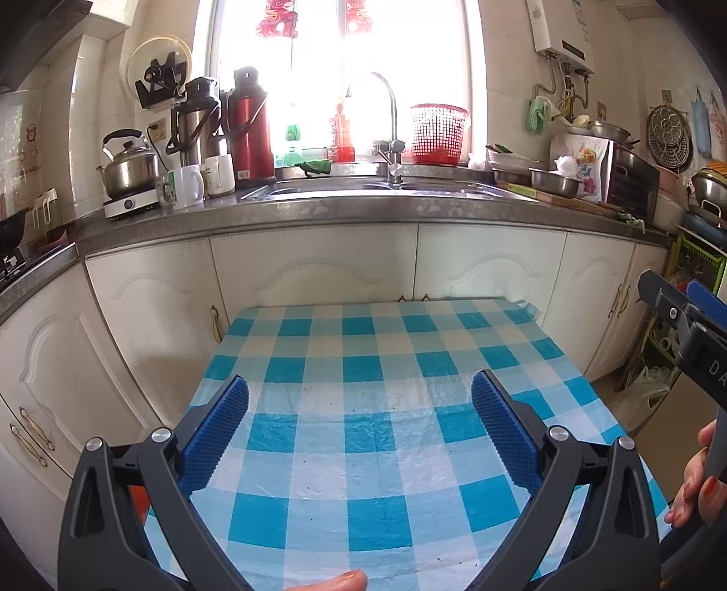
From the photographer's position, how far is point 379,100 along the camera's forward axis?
34.38 inches

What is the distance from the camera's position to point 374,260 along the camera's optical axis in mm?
530

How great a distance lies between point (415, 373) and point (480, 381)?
0.288 metres

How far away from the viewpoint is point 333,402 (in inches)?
13.18

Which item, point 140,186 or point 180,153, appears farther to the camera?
point 180,153

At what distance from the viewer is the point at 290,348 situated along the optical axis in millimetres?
432

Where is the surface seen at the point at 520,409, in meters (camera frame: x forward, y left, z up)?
(0.079, -0.056, -0.039)

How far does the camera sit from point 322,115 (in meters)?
0.909

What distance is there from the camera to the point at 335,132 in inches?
35.57

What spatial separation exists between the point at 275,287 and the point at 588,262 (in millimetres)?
809

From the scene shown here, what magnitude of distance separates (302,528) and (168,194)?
0.769 metres

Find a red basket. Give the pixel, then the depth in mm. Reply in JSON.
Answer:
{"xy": [439, 134], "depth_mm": 820}

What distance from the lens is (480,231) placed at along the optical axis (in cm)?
51.9

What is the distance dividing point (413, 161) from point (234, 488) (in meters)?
1.043

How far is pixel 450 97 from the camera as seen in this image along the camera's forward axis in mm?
908

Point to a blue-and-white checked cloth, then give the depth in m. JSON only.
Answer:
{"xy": [364, 409], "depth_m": 0.322}

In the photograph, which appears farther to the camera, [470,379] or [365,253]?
[365,253]

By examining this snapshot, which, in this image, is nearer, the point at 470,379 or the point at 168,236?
the point at 470,379

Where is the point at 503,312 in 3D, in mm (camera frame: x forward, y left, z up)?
(524, -300, -32)
